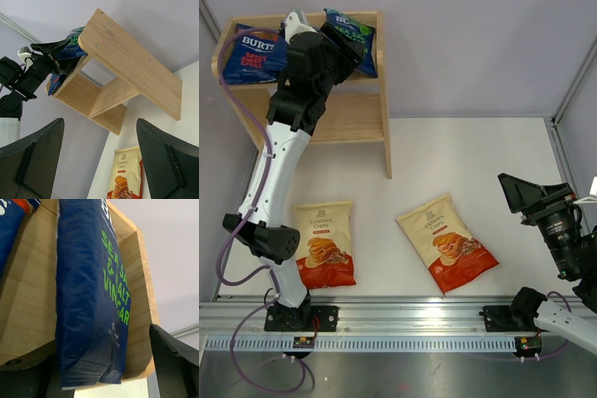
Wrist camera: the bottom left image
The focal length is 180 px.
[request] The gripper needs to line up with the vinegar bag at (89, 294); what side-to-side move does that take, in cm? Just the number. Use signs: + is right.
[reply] -1.1
